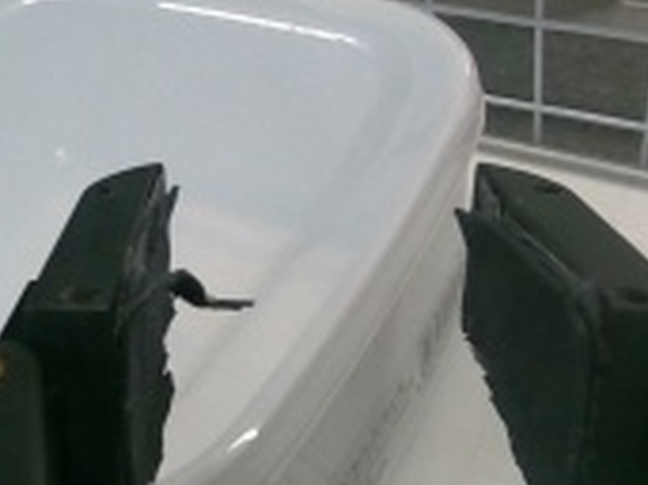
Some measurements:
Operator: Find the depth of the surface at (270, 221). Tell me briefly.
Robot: Somewhere near 12.3 centimetres.
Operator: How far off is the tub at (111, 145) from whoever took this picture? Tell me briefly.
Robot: 14.0 centimetres.
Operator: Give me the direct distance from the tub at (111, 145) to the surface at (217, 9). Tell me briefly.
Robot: It's about 3.9 centimetres.
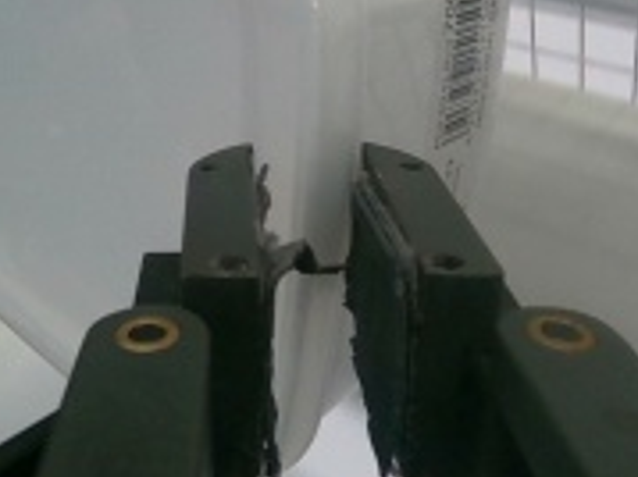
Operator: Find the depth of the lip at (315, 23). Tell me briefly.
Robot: Somewhere near 9.4 centimetres.
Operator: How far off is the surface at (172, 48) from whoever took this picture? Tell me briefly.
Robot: 12.2 centimetres.
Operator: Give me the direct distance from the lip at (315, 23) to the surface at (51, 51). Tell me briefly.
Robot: It's about 8.3 centimetres.
